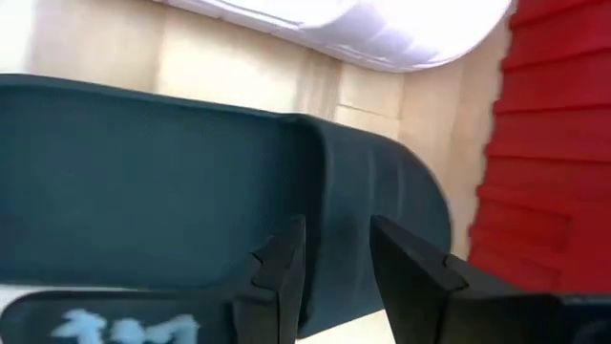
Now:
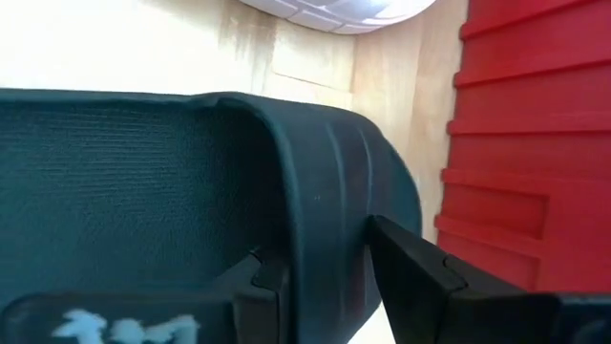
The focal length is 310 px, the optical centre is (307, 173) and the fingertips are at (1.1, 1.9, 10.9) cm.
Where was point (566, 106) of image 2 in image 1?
[591, 139]
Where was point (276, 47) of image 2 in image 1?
[341, 83]
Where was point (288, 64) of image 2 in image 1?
[350, 96]
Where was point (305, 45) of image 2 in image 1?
[364, 82]
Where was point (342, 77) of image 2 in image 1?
[392, 107]
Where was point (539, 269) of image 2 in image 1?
[560, 279]
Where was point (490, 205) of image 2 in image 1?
[519, 220]
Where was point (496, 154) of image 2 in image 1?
[527, 176]
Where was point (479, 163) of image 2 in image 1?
[511, 183]
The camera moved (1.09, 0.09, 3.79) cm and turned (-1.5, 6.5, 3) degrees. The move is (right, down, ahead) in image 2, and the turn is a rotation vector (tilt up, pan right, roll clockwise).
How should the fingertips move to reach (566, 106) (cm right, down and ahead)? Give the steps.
Match in image 1: (591, 139)
Lens distortion: small
Without the rotation = (591, 139) rotated by (1.5, -6.5, -3) degrees = (531, 121)
Parallax in x = 531 − 566 = -35 px
Pixels from centre = 531 − 307 = 224 px
Depth = (focal length × move right − pixels from centre × move ahead) ÷ parallax = (310 × 1.09 − 224 × 3.79) ÷ (-35) = (337.9 − 848.96) ÷ (-35) = -511.06 ÷ (-35) = 14.6 cm
Right of the camera ≈ 12.4 cm
Down from the camera ≈ -3.2 cm
Offset = (right, down, depth) − fingertips = (12.4, -3.2, 14.6) − (1.1, 1.9, 10.9) = (11.3, -5.1, 3.7) cm
Between the fingers? no
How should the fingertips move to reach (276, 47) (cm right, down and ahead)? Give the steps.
Match in image 1: (341, 83)
Lens distortion: small
Without the rotation = (341, 83) rotated by (1.5, -6.5, -3) degrees = (301, 74)
Parallax in y = 74 − 47 = 27 px
Pixels from centre = 74 − 173 = -99 px
Depth = (focal length × move down − pixels from centre × move ahead) ÷ parallax = (310 × 0.09 − (-99) × 3.79) ÷ 27 = (27.9 − (-375.21)) ÷ 27 = 403.11 ÷ 27 = 14.9 cm
Right of the camera = (x − centre x) × depth ÷ focal length = (276 − 307) × 14.9 ÷ 310 = -1.5 cm
Down from the camera = (y − centre y) × depth ÷ focal length = (47 − 173) × 14.9 ÷ 310 = -6.1 cm
Offset = (right, down, depth) − fingertips = (-1.5, -6.1, 14.9) − (1.1, 1.9, 10.9) = (-2.6, -8.0, 4.0) cm
Between the fingers? no
